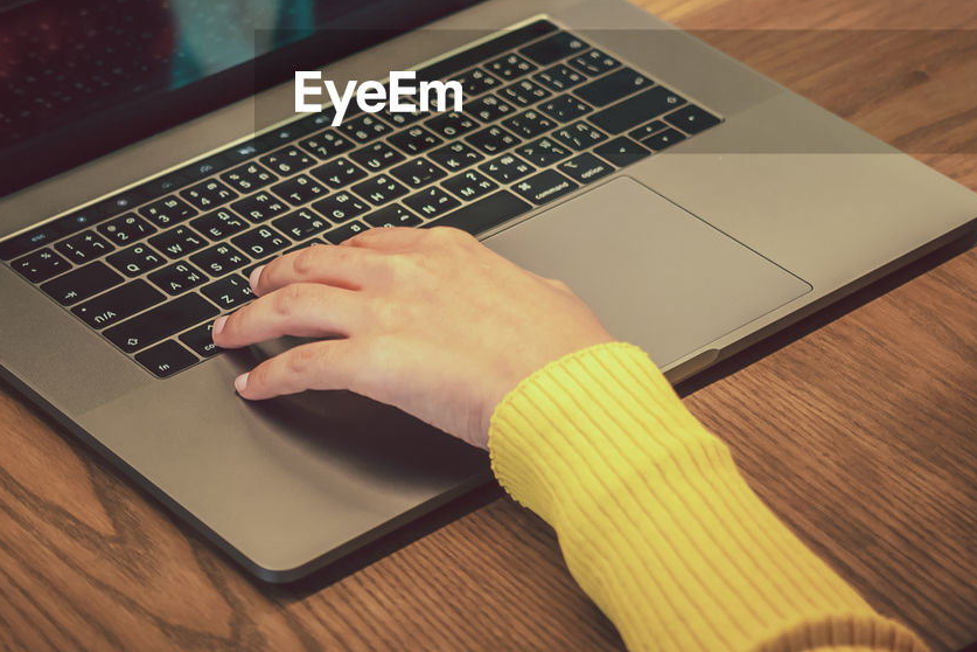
Q1. what is distance between the trackpad located at (649,268) and the keyboard located at (346,187)
(Unit: cm) Reply in plain English.
A1. Around 12.3 cm, point to point.

Q2. Let me know the length of the laptop key located at (161,321). (Unit: cm) Reply in plain English.
A2. Maybe 3.8 cm.

